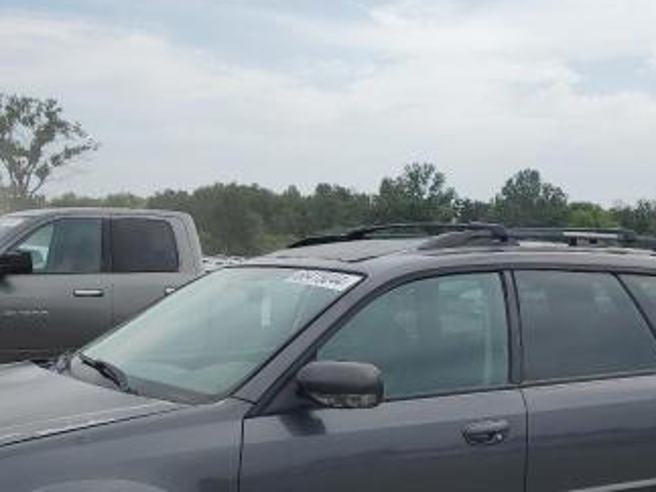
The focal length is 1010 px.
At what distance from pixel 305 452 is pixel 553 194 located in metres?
44.2

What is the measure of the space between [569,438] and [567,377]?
250 millimetres

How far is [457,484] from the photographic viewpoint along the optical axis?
11.0 feet

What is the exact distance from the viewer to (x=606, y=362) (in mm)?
3898

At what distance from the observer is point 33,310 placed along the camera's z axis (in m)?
7.55

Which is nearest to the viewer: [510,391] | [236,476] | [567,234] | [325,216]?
[236,476]

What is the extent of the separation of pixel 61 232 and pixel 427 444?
209 inches

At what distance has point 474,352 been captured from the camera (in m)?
3.63

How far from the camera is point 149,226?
8.33 meters

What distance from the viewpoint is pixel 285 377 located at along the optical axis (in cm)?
318

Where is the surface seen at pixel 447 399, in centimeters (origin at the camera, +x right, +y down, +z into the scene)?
(41, 52, 345)

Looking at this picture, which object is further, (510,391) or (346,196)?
(346,196)

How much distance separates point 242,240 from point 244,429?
3554 centimetres

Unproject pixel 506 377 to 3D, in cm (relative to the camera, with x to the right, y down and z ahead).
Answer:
(63, 47, 363)

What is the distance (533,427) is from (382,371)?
58 centimetres

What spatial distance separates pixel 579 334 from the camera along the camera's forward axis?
154 inches

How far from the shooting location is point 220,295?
13.2 feet

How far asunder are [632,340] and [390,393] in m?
1.17

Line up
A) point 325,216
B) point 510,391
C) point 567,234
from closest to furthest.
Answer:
1. point 510,391
2. point 567,234
3. point 325,216

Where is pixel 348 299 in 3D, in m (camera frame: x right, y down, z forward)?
(0.07, 0.18, 3.44)

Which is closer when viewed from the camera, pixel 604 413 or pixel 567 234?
pixel 604 413

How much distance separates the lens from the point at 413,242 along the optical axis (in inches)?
158

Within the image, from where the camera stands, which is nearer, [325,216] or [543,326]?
[543,326]
